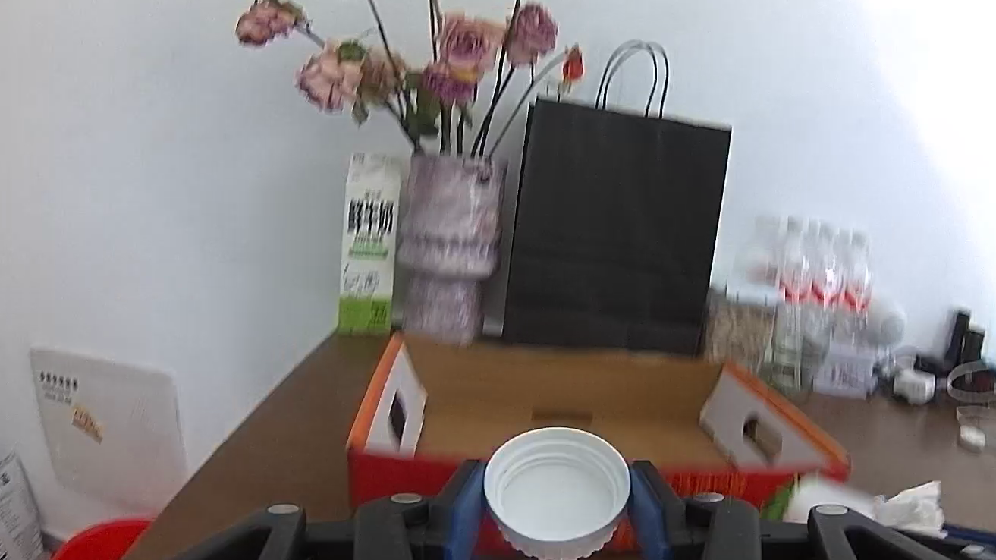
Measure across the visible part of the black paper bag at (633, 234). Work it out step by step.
Real size ≈ 25.4 cm
Endpoints: (515, 218), (714, 245)
Size in the image = sqrt((714 - 515)^2 + (245 - 218)^2) = 201 px
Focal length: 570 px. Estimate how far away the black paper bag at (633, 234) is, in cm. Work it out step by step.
Distance from the camera = focal length * real size / size in the image = 570 * 25.4 / 201 = 72.0 cm
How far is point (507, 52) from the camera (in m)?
0.582
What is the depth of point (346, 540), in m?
0.094
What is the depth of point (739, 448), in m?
0.498
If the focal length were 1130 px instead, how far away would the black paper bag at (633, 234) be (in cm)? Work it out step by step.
Distance from the camera = focal length * real size / size in the image = 1130 * 25.4 / 201 = 142.8 cm
